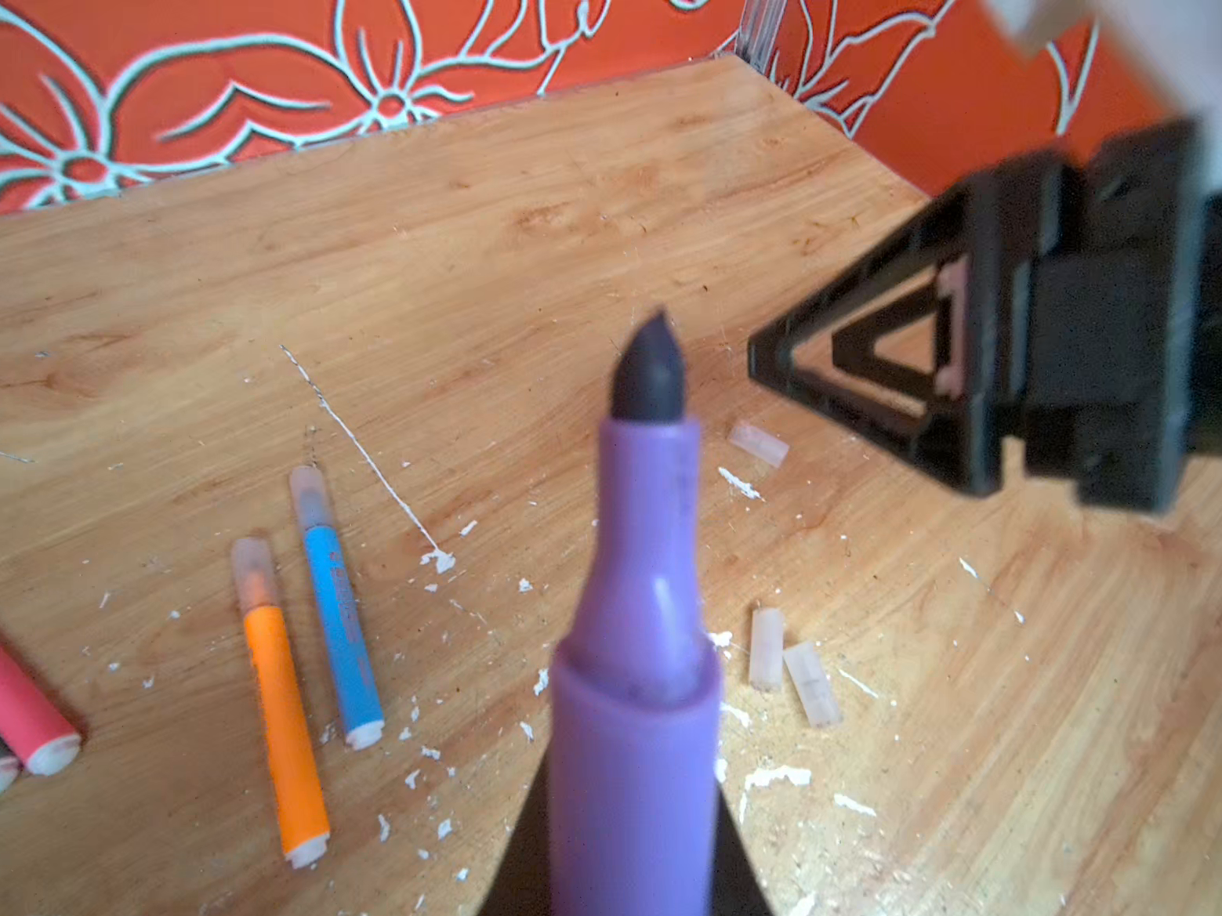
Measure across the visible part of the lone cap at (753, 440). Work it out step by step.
Actual size ≈ 3.5 cm
Edge pixels: (732, 428), (784, 457)
Size in pixels = √((784 - 732)² + (457 - 428)²) = 60 px
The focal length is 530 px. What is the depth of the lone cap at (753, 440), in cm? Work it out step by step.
Depth = focal length · actual size / size in pixels = 530 · 3.5 / 60 = 30.9 cm
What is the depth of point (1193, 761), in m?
0.266
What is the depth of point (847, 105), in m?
0.623
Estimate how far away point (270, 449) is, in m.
0.294
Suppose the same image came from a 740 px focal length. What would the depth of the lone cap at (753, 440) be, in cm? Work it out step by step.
Depth = focal length · actual size / size in pixels = 740 · 3.5 / 60 = 43.2 cm
